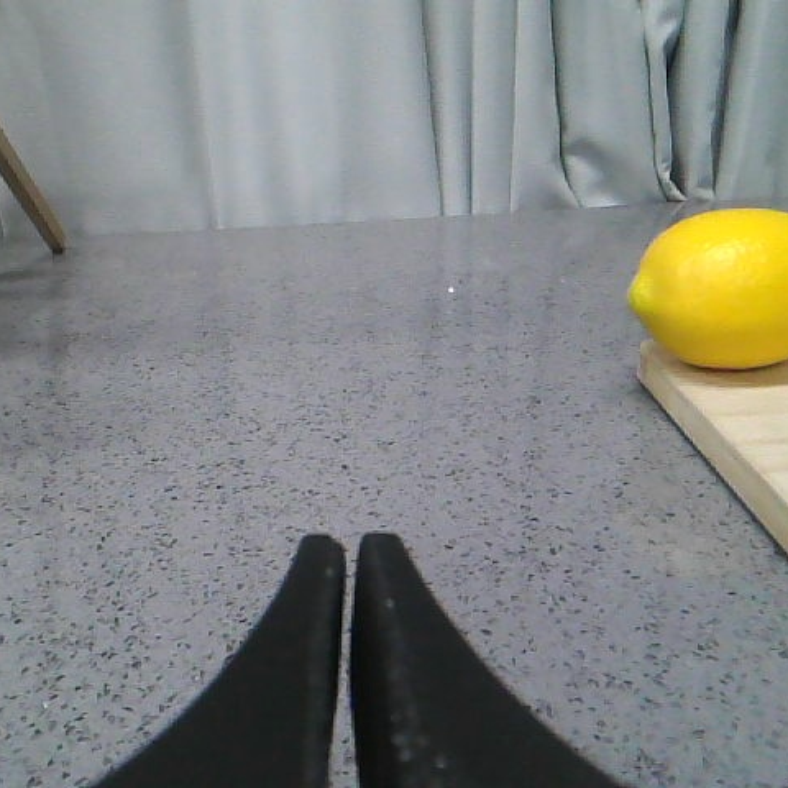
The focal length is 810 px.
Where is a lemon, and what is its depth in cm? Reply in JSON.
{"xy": [739, 288], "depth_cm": 30.5}
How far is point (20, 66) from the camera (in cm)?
63.6
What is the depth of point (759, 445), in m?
0.283
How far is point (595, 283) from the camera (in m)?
0.512
